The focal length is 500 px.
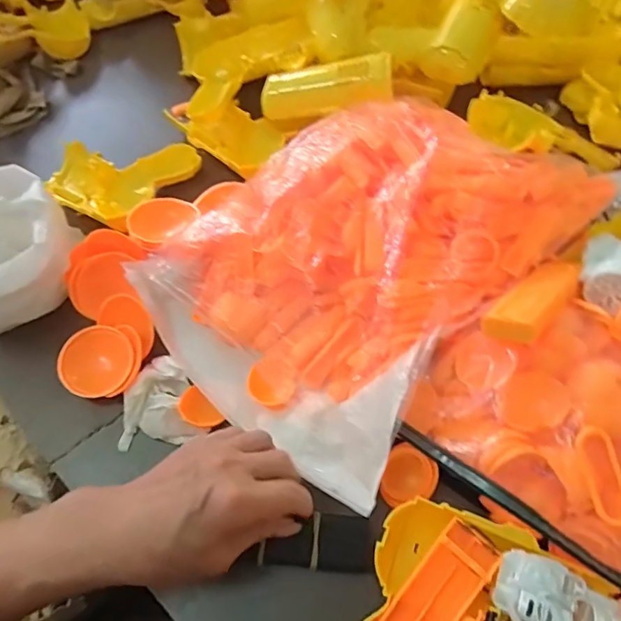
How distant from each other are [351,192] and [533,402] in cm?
19.7

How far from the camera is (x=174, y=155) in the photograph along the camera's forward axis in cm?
48.7

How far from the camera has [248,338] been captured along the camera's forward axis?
0.40 meters

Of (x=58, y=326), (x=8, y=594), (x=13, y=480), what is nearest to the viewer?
(x=8, y=594)

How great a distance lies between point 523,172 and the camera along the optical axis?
0.37 m

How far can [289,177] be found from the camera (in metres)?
0.38

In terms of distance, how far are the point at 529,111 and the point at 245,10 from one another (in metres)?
0.32

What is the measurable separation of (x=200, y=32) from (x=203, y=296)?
34.8 centimetres

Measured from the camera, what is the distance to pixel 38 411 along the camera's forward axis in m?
0.40

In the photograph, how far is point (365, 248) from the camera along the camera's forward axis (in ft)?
1.21

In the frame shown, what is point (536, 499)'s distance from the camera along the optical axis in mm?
304

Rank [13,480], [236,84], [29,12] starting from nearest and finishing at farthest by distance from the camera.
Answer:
1. [13,480]
2. [236,84]
3. [29,12]

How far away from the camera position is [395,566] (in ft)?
1.04

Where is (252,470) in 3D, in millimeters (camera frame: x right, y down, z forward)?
(-33, 92, 287)

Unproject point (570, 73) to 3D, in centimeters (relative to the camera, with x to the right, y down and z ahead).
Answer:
(25.5, -23.3, 49.3)

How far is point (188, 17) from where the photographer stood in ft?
1.86

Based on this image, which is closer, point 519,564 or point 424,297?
point 519,564

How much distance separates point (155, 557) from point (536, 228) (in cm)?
32.3

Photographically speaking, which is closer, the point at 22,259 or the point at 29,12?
the point at 22,259

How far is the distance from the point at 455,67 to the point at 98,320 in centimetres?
40.2

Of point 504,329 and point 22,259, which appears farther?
point 22,259

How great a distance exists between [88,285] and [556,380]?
35.0 centimetres

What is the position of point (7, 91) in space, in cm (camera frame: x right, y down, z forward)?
(-32.9, -23.7, 54.4)
